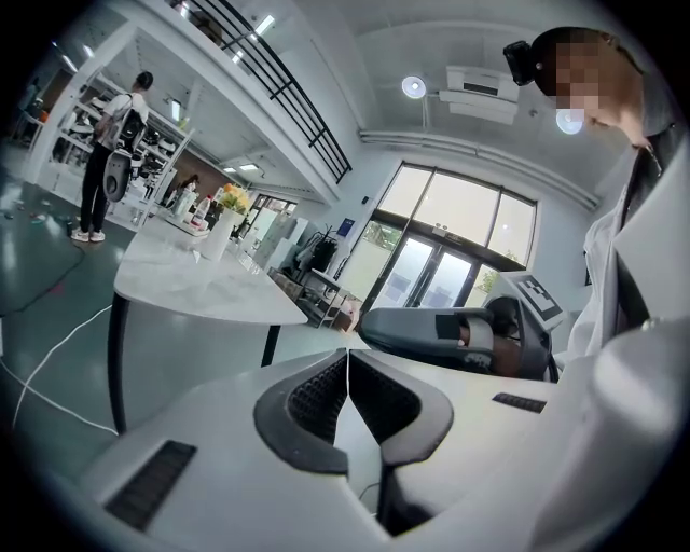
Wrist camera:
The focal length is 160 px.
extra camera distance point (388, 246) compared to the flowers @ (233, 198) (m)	3.19
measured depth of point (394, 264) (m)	3.62
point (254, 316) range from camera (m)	0.47
